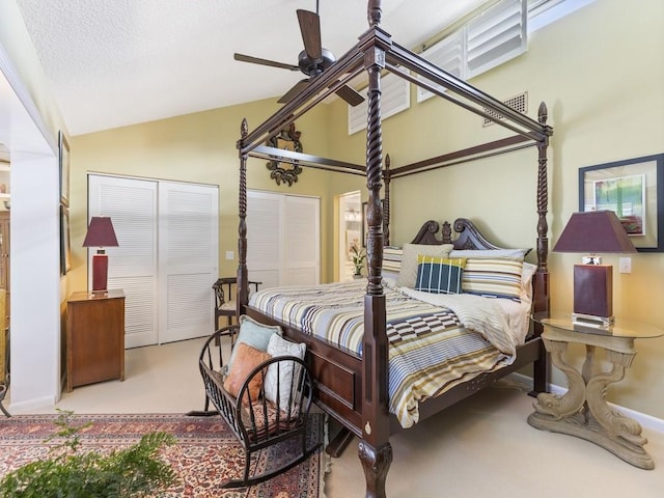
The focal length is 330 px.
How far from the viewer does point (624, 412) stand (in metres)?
2.42

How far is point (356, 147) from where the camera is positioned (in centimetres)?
496

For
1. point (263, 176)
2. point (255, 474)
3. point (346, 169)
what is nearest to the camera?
point (255, 474)

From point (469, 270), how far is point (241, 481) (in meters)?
2.29

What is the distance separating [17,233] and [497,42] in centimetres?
443

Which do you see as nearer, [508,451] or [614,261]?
[508,451]

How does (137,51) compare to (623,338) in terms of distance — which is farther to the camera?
(137,51)

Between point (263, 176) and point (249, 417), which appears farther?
point (263, 176)

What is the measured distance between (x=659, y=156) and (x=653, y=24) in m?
0.93

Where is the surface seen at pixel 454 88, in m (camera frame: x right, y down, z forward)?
(0.71, -0.92, 1.88)

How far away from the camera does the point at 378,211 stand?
1521mm

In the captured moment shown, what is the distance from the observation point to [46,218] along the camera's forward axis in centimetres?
254

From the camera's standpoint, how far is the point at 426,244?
3.70 meters

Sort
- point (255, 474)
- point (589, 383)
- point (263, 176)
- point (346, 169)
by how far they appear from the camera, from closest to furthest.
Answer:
point (255, 474), point (589, 383), point (346, 169), point (263, 176)

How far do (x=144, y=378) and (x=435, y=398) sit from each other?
8.75 feet

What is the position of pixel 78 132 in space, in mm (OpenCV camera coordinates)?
(-2653, -1221, 3420)

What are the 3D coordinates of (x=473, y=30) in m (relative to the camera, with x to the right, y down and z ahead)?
(1.44, -2.22, 3.33)

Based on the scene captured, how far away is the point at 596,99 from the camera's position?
2.55m

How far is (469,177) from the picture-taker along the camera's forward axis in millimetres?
3434

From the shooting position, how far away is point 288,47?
3.12m

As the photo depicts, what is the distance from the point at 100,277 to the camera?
124 inches

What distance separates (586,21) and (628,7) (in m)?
0.26

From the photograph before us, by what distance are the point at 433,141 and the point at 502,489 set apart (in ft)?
10.8
